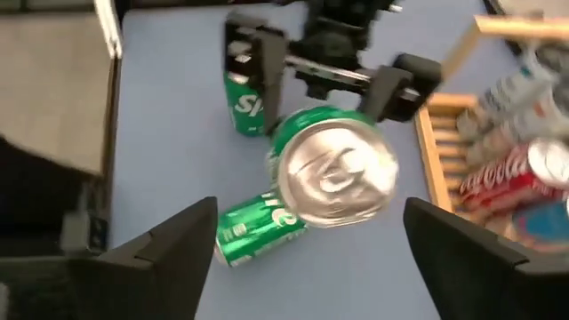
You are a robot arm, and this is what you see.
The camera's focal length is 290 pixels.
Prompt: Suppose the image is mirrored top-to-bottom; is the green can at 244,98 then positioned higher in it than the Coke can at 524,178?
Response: no

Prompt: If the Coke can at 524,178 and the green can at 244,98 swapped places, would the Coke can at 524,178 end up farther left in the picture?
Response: yes

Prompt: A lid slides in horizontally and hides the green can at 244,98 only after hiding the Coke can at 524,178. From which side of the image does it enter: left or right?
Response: right

